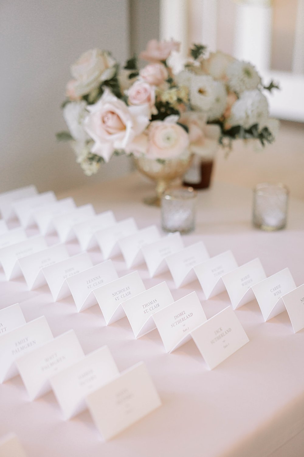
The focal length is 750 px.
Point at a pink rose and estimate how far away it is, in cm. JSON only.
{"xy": [159, 50], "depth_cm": 122.9}
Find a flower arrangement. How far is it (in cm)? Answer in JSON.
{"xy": [162, 105], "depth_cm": 118.3}
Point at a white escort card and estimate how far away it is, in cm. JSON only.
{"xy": [123, 401], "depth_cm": 80.4}
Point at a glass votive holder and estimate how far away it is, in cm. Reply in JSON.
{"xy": [270, 206], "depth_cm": 118.1}
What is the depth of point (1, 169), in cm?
130.0
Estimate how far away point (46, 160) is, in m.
1.363
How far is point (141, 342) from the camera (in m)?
0.912
